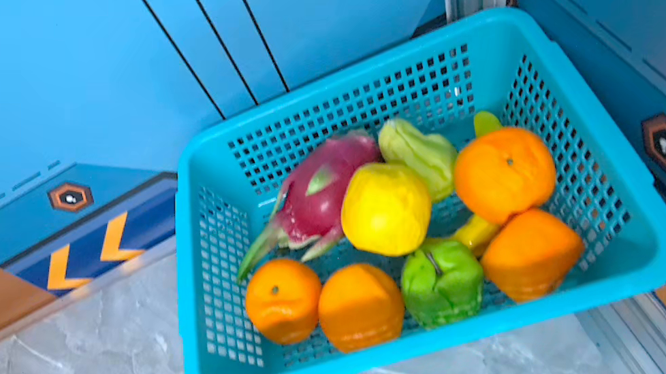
A robot computes the horizontal offset from the yellow fruit near <388, 198> to the orange near <284, 289> in image pixels, with x increasing rightward. Is that offset positive or negative? Answer in JSON. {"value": "negative"}
Viewed from the camera, which direction does the orange near <284, 289> move if it trades places with the yellow fruit near <388, 198>: left or right? Answer in JSON. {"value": "right"}
If the items were numbered upward starting from the bottom of the picture, which of the orange near <284, 289> or the pink dragon fruit near <306, 213> gets the smaller number? Answer in JSON. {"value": "the orange"}
